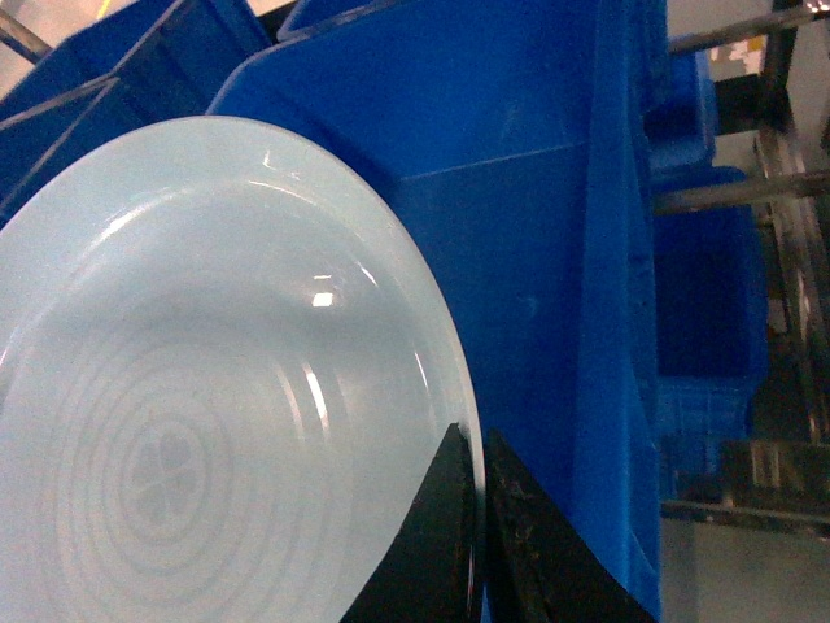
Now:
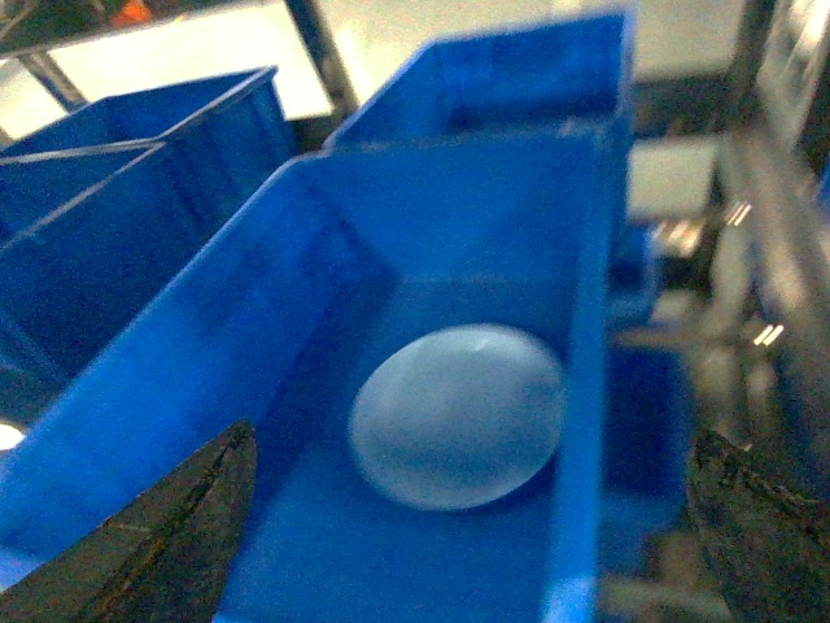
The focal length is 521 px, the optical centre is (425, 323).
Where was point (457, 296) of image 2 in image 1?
[466, 187]
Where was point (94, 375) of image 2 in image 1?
hidden
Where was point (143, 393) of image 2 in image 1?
hidden
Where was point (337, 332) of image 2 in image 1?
hidden
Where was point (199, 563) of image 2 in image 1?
on the gripper
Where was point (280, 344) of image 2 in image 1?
hidden
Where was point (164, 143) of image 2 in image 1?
[118, 77]
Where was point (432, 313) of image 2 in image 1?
[441, 212]
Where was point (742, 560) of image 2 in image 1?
on the gripper
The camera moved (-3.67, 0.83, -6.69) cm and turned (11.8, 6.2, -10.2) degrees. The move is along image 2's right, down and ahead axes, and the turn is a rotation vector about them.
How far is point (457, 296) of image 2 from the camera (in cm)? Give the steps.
Match in image 1: (466, 187)
Lens distortion: small
Corrected for the turn = (466, 187) rotated by (-11.8, -6.2, 10.2) degrees = (423, 301)
Shift in x = 423 - 457 = -34 px
Pixels from centre = 423 - 425 = -2 px
Depth = (focal length * move right - pixels from centre * move ahead) / shift = (521 * (-3.67) - (-2) * (-6.69)) / (-34) = (-1912.07 - 13.38) / (-34) = -1925.45 / (-34) = 56.6 cm
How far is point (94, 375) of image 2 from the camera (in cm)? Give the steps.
Match in image 1: hidden, so can't triangulate
Depth ≈ 35.7 cm
